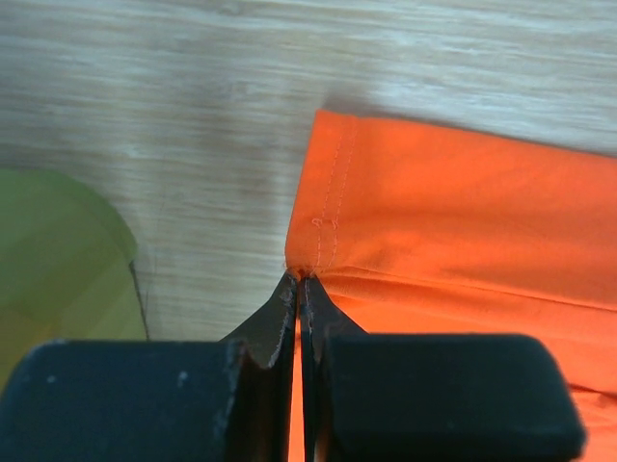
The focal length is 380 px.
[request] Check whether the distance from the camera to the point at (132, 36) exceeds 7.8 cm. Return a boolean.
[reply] true
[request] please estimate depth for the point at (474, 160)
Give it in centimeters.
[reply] The depth is 18.2 cm.
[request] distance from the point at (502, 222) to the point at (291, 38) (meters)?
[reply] About 0.137 m apart.
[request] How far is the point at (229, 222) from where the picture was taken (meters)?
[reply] Its depth is about 0.206 m.
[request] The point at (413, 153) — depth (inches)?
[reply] 7.2 in from the camera.
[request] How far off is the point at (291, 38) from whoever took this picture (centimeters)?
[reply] Looks like 16.7 cm.
